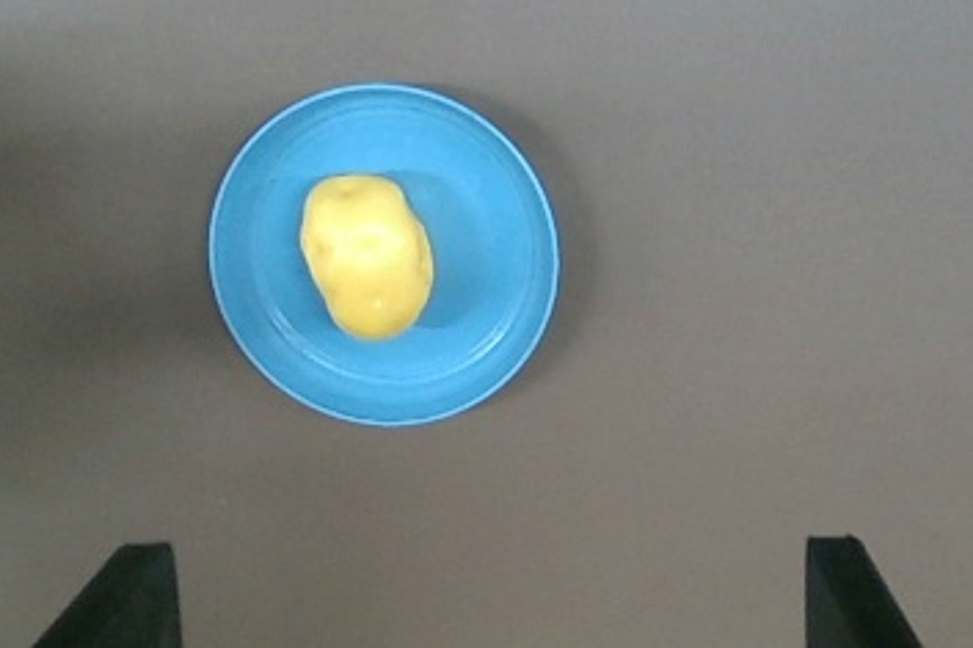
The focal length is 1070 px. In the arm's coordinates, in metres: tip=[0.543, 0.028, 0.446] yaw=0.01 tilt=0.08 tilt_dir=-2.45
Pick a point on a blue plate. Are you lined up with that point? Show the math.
Blue plate: at (467, 180)
Going straight down, the gripper lands at: (586, 144)
Error right in the image: about -0.067 m
Error up in the image: about -0.019 m
Image right, in the arm's axes = (cos(yaw), sin(yaw)) = (cos(0.01), sin(0.01)) = (1.000, 0.010)
Image up, in the arm's axes = (-sin(yaw), cos(yaw)) = (-0.010, 1.000)
Move = error right * image right + error up * image up = -0.067 * (1.000, 0.010) + (-0.019) * (-0.010, 1.000) = (-0.067, -0.020) m
New position = tip + move = (0.543, 0.028) + (-0.067, -0.020) = (0.476, 0.008) m
Distance to move = sqrt((-0.067)^2 + (-0.020)^2) = 0.070 m
Lined up (within 0.02 m)? 0.070 >= 0.02, so no
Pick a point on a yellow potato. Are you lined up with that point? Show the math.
Yellow potato: at (365, 241)
Going straight down, the gripper lands at: (586, 144)
Error right in the image: about -0.114 m
Error up in the image: about -0.043 m
Image right, in the arm's axes = (cos(yaw), sin(yaw)) = (cos(0.01), sin(0.01)) = (1.000, 0.010)
Image up, in the arm's axes = (-sin(yaw), cos(yaw)) = (-0.010, 1.000)
Move = error right * image right + error up * image up = -0.114 * (1.000, 0.010) + (-0.043) * (-0.010, 1.000) = (-0.114, -0.044) m
New position = tip + move = (0.543, 0.028) + (-0.114, -0.044) = (0.429, -0.016) m
Distance to move = sqrt((-0.114)^2 + (-0.044)^2) = 0.122 m
Lined up (within 0.02 m)? 0.122 >= 0.02, so no
